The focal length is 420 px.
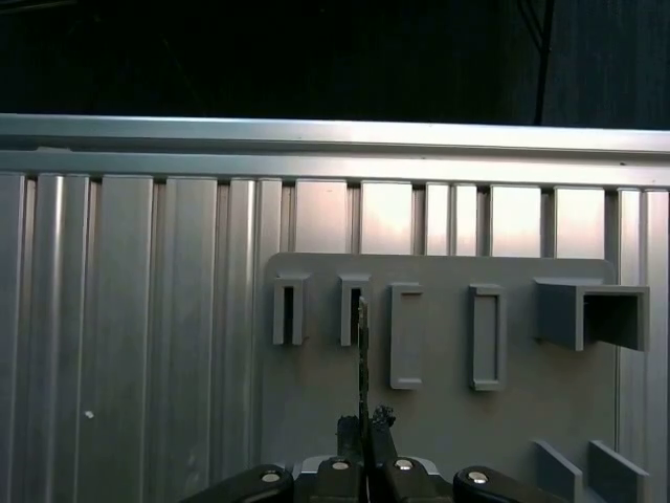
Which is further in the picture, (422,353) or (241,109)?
(241,109)

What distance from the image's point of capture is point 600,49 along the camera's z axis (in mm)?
1075

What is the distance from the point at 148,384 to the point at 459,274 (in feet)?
0.65

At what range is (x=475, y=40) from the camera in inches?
42.21

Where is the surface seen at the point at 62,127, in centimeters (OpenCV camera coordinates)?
(-16.5, -7.9, 25.0)

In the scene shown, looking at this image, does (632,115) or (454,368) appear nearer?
(454,368)

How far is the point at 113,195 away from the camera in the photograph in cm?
25.1

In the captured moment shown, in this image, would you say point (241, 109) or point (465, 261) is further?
point (241, 109)

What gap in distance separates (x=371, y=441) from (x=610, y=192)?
0.22 m

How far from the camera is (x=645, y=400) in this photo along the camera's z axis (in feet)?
0.81

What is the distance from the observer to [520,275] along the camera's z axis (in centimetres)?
24.5

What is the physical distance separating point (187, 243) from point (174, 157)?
0.173ft

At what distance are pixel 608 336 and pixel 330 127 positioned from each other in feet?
0.66

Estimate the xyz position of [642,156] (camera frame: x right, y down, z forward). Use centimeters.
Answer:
(19.1, -6.2, 25.4)

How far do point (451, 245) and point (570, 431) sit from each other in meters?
0.13

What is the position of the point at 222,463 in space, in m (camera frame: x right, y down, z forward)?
(-0.066, 0.124, 0.247)

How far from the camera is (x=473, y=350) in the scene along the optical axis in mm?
236

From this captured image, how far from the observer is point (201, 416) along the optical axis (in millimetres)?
247

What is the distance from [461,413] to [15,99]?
4.333 ft

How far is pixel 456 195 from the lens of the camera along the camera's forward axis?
25.2 centimetres

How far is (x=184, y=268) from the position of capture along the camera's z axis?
25.0 cm
